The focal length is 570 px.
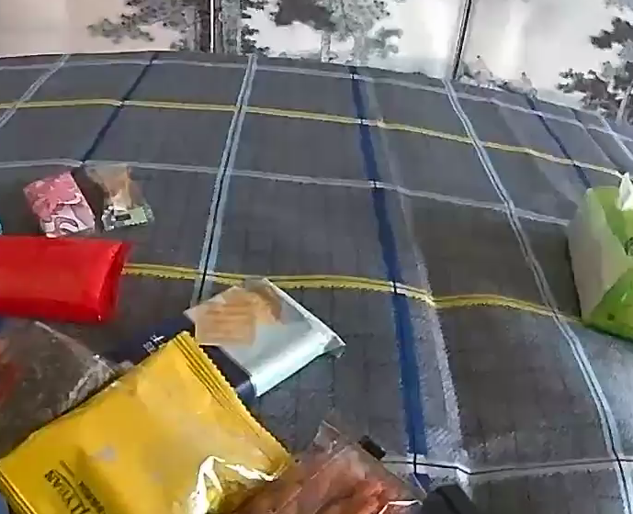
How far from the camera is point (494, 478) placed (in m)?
0.225

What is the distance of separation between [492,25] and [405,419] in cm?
102.3

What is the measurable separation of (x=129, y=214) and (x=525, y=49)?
101.6cm

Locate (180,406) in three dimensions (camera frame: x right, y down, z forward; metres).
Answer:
(-0.051, 0.056, 0.204)

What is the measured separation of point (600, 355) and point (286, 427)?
18.5 cm

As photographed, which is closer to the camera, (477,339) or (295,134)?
(477,339)

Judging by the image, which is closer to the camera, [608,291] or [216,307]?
[216,307]

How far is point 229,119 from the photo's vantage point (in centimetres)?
45.4

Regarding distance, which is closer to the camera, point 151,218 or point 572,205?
point 151,218

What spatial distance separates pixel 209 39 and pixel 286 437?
923 millimetres

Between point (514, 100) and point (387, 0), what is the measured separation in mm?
515

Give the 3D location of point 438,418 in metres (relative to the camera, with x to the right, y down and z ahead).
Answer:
(0.058, 0.072, 0.248)

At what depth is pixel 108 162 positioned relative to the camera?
384 millimetres

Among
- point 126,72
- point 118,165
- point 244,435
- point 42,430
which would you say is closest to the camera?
point 42,430

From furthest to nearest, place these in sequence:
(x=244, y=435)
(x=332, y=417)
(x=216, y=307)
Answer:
(x=216, y=307) > (x=332, y=417) > (x=244, y=435)

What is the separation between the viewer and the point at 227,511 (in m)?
0.190

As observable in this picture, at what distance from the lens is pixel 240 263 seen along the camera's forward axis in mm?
314

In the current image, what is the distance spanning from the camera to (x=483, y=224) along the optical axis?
1.253 feet

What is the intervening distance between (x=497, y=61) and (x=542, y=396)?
3.301 feet

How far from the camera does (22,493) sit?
16.4 cm

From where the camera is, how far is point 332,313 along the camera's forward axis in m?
0.293

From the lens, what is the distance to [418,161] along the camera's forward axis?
44.0cm

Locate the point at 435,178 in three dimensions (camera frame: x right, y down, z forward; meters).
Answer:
(0.091, -0.060, 0.421)
